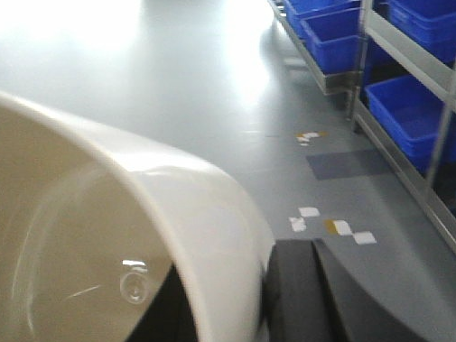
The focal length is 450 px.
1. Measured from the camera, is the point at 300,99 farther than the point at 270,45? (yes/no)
no
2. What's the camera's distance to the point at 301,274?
Depth: 0.10 m.
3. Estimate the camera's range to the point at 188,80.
2.54 m or so.
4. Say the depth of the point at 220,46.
2.93 m from the camera.
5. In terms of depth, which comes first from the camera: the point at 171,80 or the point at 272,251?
Should be the point at 272,251.
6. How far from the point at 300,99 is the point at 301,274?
Best guess: 2.27 m.
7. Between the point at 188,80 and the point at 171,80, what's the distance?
It's about 0.10 m.
